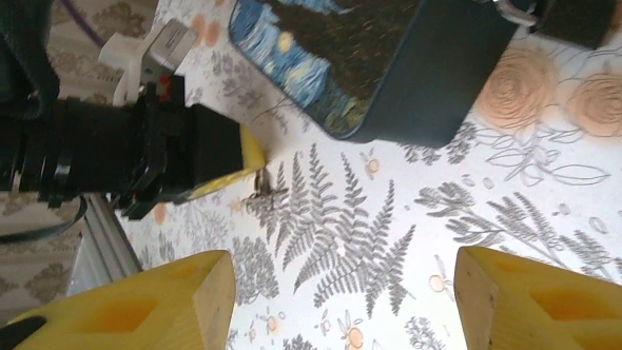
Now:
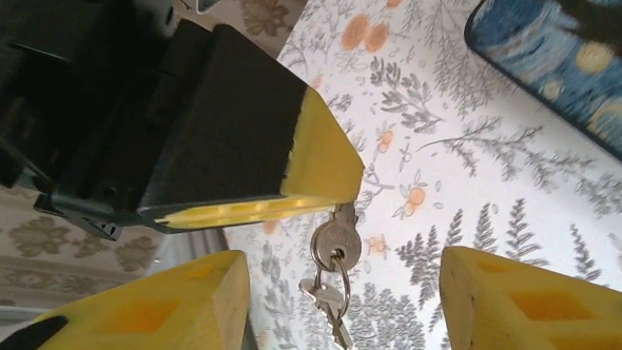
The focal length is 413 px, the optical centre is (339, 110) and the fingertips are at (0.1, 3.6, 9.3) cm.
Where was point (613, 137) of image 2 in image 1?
[294, 93]
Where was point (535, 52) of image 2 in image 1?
[260, 42]
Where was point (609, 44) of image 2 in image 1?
[290, 32]
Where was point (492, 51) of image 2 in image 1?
[242, 44]
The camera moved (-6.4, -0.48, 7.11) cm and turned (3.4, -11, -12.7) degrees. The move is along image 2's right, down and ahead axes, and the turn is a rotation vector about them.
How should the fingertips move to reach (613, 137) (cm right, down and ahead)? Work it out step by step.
Match in image 1: (294, 93)
Lens distortion: small
Without the rotation = (294, 93) rotated by (-3.4, 11, 12.7) degrees = (375, 117)
Parallax in x = 375 − 613 = -238 px
Pixels from centre = 375 − 339 = 36 px
Depth = (focal length × move right − pixels from centre × move ahead) / parallax = (413 × (-6.4) − 36 × 7.11) / (-238) = (-2643.2 − 255.96) / (-238) = -2899.16 / (-238) = 12.2 cm
Right of the camera = (x − centre x) × depth / focal length = (613 − 339) × 12.2 / 413 = 8.1 cm
Down from the camera = (y − centre y) × depth / focal length = (137 − 110) × 12.2 / 413 = 0.8 cm
Offset = (right, down, depth) − fingertips = (8.1, 0.8, 12.2) − (0.1, 3.6, 9.3) = (8.0, -2.8, 2.9) cm
Between the fingers? no
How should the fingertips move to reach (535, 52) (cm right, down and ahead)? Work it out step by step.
Match in image 1: (260, 42)
Lens distortion: small
Without the rotation = (260, 42) rotated by (-3.4, 11, 12.7) degrees = (354, 61)
Parallax in x = 354 − 535 = -181 px
Pixels from centre = 354 − 339 = 15 px
Depth = (focal length × move right − pixels from centre × move ahead) / parallax = (413 × (-6.4) − 15 × 7.11) / (-181) = (-2643.2 − 106.65) / (-181) = -2749.85 / (-181) = 15.2 cm
Right of the camera = (x − centre x) × depth / focal length = (535 − 339) × 15.2 / 413 = 7.2 cm
Down from the camera = (y − centre y) × depth / focal length = (52 − 110) × 15.2 / 413 = -2.1 cm
Offset = (right, down, depth) − fingertips = (7.2, -2.1, 15.2) − (0.1, 3.6, 9.3) = (7.1, -5.7, 5.9) cm
Between the fingers? no
